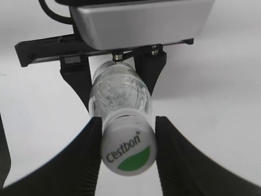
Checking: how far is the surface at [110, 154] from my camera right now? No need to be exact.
4 in
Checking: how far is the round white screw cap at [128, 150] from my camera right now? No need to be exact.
4 in
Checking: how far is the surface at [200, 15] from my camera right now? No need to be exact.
4 in
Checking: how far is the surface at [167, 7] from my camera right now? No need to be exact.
4 in
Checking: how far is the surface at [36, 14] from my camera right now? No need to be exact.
10 in
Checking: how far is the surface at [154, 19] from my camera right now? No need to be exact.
4 in
